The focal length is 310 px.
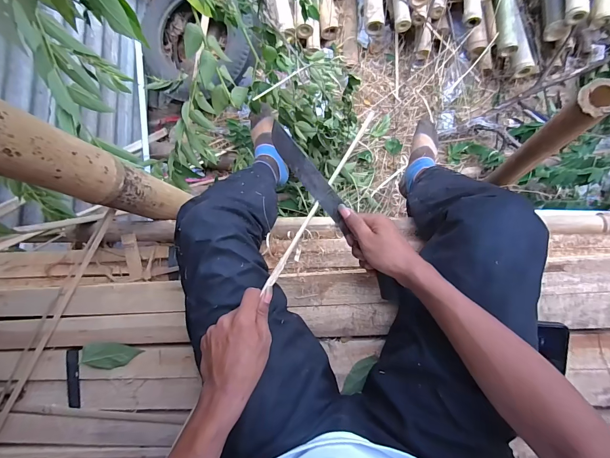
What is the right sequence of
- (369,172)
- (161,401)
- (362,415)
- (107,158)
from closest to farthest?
(362,415) < (107,158) < (161,401) < (369,172)

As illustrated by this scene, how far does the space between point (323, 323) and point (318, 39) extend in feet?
4.14

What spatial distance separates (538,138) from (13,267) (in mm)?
1019

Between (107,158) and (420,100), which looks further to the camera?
(420,100)

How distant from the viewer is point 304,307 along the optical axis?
504 millimetres

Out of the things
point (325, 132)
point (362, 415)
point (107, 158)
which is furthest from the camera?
point (325, 132)

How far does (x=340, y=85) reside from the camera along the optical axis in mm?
1296

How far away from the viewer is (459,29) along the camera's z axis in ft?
3.97

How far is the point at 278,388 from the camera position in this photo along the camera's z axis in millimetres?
411

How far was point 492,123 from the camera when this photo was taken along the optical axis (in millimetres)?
1191

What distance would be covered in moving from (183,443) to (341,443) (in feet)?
0.58

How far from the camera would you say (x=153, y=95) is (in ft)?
5.02

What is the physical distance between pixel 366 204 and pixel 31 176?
974 millimetres

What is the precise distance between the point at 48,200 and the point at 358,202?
0.90 metres

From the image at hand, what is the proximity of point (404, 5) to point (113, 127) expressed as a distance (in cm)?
121.4

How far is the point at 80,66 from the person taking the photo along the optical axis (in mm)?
551

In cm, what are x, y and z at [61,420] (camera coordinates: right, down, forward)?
(-43.0, 33.8, 56.8)

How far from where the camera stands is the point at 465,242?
409 mm

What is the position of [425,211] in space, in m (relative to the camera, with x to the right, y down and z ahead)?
(0.216, -0.031, 0.553)

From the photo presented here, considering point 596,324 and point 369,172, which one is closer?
point 596,324

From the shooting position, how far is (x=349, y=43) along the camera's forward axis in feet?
4.45

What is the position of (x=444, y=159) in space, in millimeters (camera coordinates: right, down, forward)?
(558, -276, 1238)
